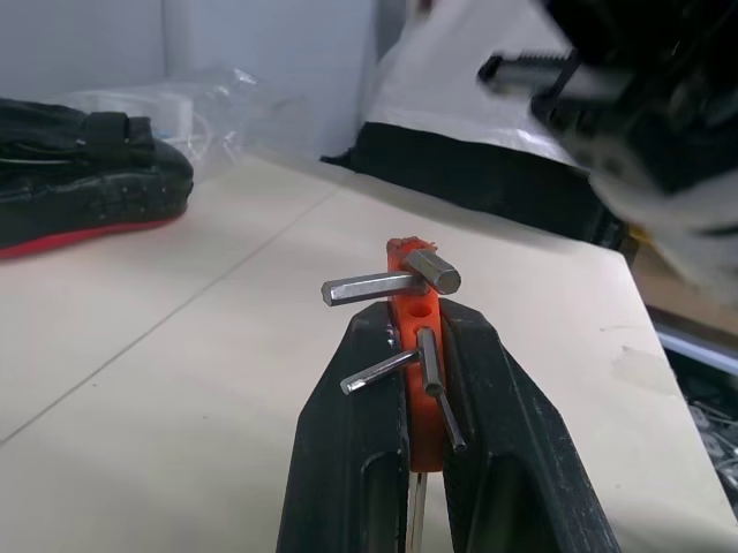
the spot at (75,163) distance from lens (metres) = 0.35
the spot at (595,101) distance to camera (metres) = 0.11
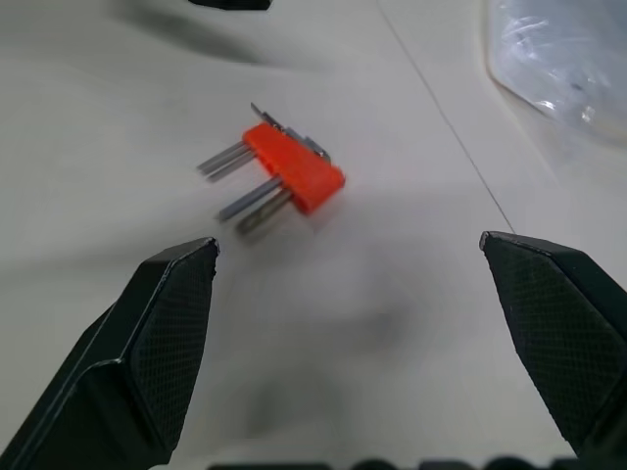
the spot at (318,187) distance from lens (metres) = 0.18
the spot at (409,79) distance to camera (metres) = 0.27
